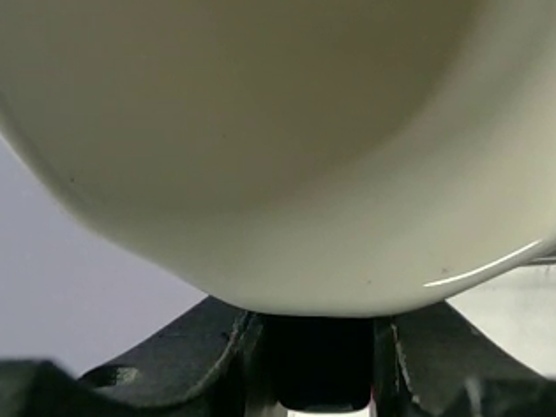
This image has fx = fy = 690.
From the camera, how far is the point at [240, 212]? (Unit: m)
0.102 metres.
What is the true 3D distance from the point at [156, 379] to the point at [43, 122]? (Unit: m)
0.035 metres.
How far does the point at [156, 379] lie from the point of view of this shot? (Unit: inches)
3.0 inches.
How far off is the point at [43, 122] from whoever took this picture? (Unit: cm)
8.9 centimetres.
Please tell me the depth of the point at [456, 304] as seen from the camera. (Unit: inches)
22.0 inches.
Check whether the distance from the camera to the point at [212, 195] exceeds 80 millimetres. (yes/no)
Yes.
